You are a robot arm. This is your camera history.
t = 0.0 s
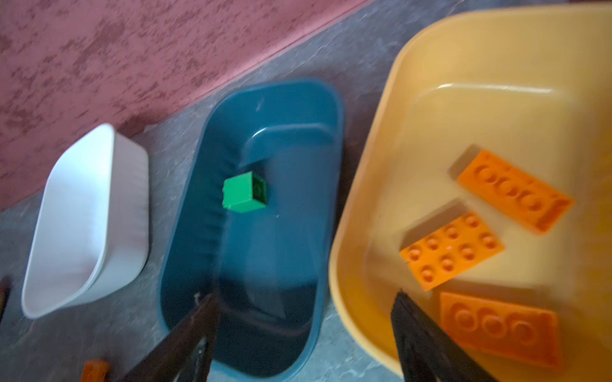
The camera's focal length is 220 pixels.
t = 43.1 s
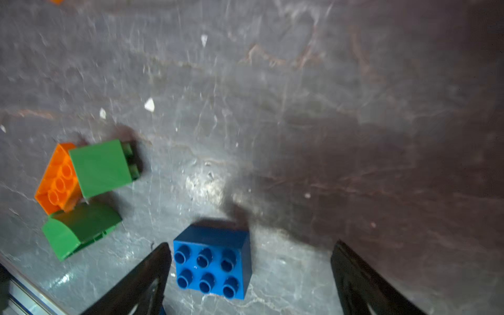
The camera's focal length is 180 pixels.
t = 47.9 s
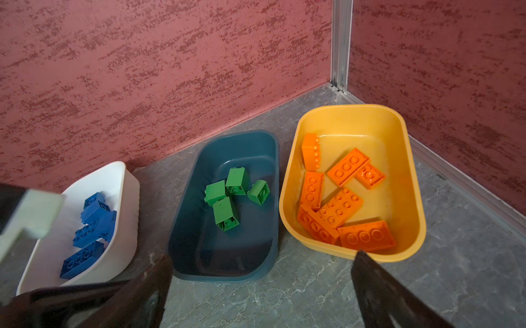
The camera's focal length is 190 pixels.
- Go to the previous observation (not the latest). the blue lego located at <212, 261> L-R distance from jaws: left by 0.022 m
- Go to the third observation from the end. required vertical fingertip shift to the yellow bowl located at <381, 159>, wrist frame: up by 0.021 m
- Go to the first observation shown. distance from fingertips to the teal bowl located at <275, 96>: 0.205 m
